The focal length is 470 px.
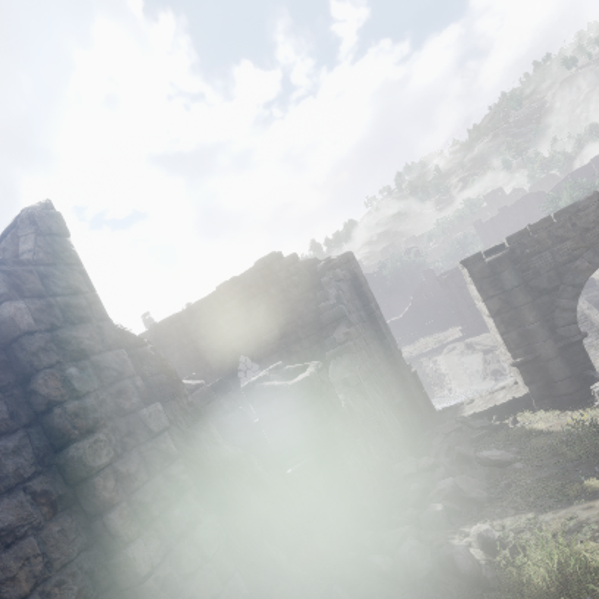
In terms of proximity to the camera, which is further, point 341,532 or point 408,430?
point 408,430

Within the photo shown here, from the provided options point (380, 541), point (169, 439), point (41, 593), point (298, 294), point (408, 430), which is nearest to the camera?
point (41, 593)

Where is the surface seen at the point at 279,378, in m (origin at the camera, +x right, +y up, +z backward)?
(-0.47, -1.79, -10.31)

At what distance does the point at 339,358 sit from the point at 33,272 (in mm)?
10809

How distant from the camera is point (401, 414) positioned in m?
16.3

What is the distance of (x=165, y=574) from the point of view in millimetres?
4060

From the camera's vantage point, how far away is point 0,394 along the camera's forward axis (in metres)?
3.89

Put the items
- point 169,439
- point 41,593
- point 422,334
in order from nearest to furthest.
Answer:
point 41,593, point 169,439, point 422,334

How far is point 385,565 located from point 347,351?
7.93m

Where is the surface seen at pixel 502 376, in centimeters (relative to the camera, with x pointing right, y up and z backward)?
(1450, -582, -3522)

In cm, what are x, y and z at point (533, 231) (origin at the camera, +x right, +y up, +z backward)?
(720, 197, -1601)

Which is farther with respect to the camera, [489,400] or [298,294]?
[298,294]

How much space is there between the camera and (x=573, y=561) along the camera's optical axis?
564 centimetres

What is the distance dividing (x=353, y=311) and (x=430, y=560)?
419 inches

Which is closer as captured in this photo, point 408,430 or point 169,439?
point 169,439

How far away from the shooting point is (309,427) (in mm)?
9140

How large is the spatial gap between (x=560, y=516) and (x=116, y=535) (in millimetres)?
7366

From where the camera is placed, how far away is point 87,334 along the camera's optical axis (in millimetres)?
4809

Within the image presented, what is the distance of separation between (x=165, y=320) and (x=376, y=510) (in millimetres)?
14868

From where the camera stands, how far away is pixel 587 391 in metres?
15.3

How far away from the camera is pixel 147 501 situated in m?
4.34

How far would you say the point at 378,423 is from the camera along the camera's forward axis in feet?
44.0

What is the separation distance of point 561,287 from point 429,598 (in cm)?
1195
